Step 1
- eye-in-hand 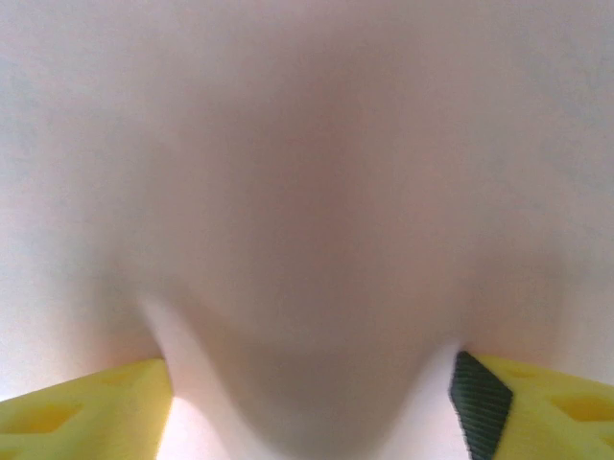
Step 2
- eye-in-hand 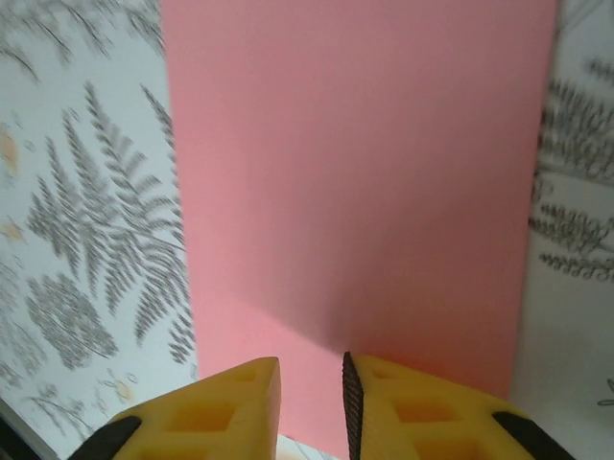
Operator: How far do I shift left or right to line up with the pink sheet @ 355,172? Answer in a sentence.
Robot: The TCP must translate sideways to align with the pink sheet @ 355,172, by 10 mm right.
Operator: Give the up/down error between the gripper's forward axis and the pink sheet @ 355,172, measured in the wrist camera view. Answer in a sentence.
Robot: The TCP, moving up or down in the tool frame to center on the pink sheet @ 355,172, needs to go 46 mm up.
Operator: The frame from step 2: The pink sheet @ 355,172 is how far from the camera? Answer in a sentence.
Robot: The distance between the lens and the pink sheet @ 355,172 is 89 mm.
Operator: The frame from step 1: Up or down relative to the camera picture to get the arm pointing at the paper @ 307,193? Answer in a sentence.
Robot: Per the wrist feed, pointing the jaws at the paper @ 307,193 needs a move up.
